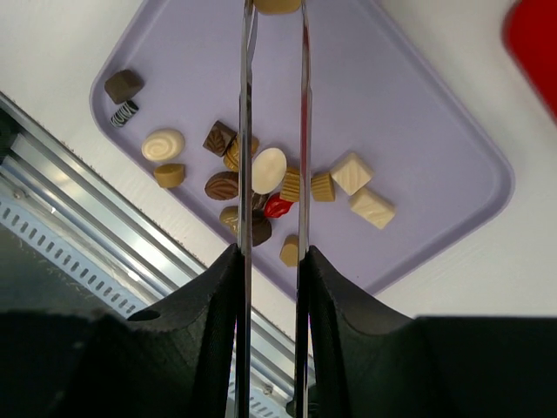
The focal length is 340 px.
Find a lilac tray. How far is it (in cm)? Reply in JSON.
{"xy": [384, 108], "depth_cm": 26.2}
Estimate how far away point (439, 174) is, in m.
0.277
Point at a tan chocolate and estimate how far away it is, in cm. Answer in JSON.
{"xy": [169, 174], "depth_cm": 28.8}
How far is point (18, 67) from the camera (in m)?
0.291
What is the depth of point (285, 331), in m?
0.374
